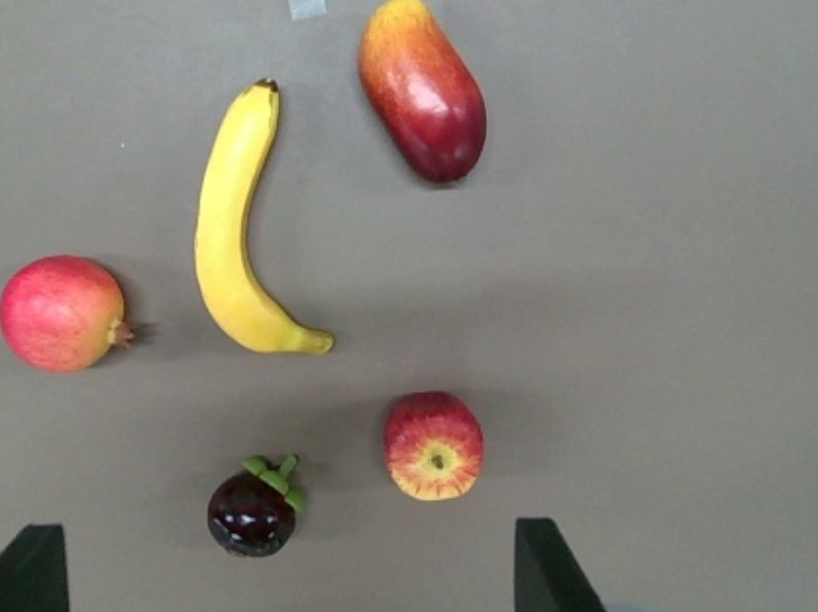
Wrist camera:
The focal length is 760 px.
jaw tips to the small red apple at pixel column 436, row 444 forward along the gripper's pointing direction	31.9cm
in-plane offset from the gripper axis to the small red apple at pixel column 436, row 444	Right: 7.0cm / down: 9.0cm
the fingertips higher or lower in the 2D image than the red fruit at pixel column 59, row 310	Lower
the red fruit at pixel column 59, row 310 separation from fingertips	35.8cm
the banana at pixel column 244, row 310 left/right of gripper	Left
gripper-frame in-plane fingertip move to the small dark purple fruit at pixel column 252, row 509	Left: 5.2cm / down: 14.0cm
